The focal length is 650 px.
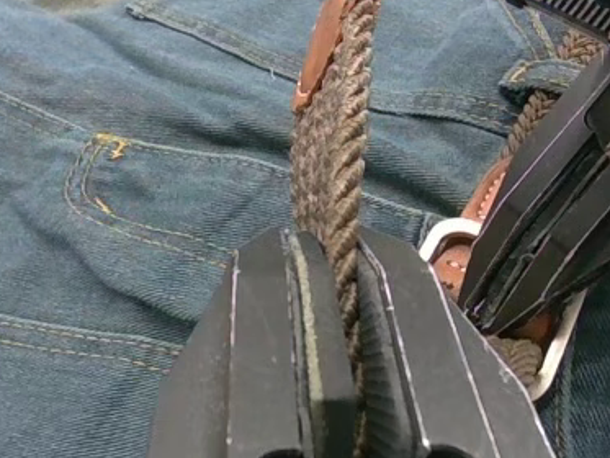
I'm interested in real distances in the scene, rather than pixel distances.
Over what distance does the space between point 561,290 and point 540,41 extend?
131 mm

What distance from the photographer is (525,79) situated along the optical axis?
0.23m

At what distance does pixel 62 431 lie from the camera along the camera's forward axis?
0.574 ft

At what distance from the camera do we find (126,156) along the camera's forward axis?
24.3 cm

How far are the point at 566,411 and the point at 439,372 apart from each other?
0.376ft

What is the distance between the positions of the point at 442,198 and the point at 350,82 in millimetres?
131

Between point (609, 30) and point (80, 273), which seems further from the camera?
point (80, 273)

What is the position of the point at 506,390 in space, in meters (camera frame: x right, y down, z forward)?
(0.020, 0.016, 0.064)

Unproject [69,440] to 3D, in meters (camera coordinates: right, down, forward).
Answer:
(-0.064, 0.058, 0.173)

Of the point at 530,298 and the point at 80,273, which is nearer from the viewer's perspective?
the point at 530,298

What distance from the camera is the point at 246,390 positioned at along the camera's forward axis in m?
0.06

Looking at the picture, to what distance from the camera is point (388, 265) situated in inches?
3.00

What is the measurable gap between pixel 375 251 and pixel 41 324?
0.15 meters

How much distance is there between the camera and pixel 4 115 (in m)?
0.26

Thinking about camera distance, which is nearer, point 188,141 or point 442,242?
point 442,242

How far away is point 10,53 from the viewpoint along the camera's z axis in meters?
0.29

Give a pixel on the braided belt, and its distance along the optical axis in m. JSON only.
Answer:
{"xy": [337, 126], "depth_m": 0.086}

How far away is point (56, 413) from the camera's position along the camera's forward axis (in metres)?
0.18
